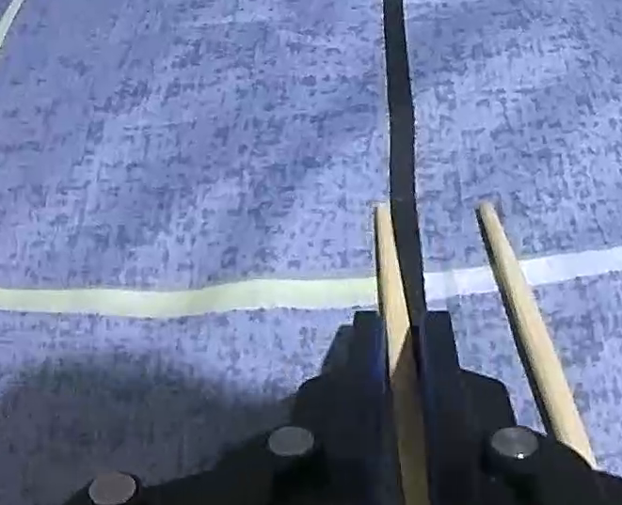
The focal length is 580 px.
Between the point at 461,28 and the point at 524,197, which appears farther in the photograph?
the point at 461,28

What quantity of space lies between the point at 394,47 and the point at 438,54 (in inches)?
0.54

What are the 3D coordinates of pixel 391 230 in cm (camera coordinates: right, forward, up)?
(2.0, 14.2, 0.5)

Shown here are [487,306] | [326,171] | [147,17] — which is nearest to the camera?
[487,306]

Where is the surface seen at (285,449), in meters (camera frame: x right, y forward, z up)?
(-0.005, 0.085, -0.030)

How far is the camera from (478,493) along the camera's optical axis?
0.246 feet

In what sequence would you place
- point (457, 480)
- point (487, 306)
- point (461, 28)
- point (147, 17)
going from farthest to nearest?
point (147, 17)
point (461, 28)
point (487, 306)
point (457, 480)

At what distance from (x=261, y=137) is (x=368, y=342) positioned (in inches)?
2.85

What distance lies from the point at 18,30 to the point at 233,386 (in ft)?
0.577

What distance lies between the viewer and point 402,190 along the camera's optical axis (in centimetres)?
14.6

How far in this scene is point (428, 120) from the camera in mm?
156

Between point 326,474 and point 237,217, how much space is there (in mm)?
81

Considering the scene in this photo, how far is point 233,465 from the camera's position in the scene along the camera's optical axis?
0.084 metres

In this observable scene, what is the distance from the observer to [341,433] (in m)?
0.091

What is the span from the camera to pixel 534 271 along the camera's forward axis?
0.433 feet

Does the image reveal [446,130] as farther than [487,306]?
Yes

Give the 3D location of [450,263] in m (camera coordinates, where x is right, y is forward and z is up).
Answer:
(0.033, 0.135, -0.003)

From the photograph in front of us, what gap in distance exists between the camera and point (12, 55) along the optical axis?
0.197m

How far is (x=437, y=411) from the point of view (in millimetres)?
91

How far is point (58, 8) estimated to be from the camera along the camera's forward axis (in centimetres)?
20.8

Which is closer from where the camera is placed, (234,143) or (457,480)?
(457,480)

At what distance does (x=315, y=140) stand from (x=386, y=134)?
0.064 ft

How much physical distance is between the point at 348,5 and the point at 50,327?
0.139m
